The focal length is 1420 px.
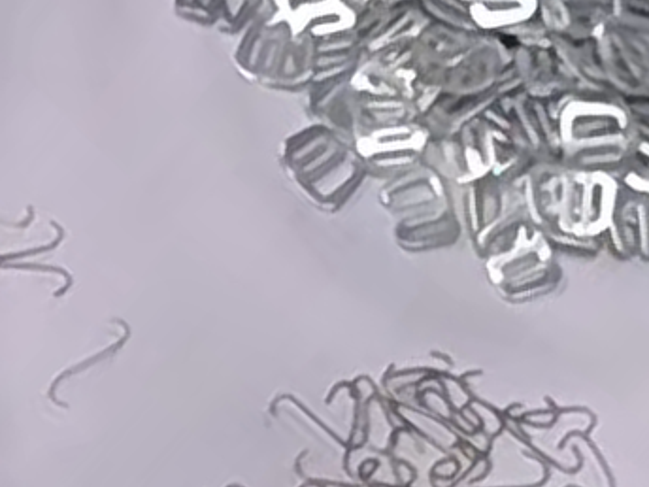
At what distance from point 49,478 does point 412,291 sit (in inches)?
6.01

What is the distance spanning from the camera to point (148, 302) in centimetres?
52.4

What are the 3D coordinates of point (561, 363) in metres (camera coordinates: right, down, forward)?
(0.087, 0.044, 0.533)

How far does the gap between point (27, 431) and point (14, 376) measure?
0.021 meters

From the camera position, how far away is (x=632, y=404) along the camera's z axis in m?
0.530

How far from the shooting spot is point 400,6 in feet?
1.894

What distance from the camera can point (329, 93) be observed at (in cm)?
57.3

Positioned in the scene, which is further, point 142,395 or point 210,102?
point 210,102

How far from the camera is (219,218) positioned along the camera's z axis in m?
0.545

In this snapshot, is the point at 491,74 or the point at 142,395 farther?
the point at 491,74

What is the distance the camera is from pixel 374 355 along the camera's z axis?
52.5cm

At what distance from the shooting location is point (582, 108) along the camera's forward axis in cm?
56.1

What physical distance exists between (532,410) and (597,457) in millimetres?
28

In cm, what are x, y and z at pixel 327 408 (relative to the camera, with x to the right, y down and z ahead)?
(0.1, 6.0, 51.3)

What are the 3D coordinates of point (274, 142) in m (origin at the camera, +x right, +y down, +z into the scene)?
(-0.020, -0.040, 0.562)

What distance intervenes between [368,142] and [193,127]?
0.228 feet

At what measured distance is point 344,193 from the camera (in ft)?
1.826

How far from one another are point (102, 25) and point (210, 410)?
0.565 ft

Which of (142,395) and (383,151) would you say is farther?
(383,151)

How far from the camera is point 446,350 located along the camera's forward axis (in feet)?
1.734

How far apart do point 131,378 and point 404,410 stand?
100mm
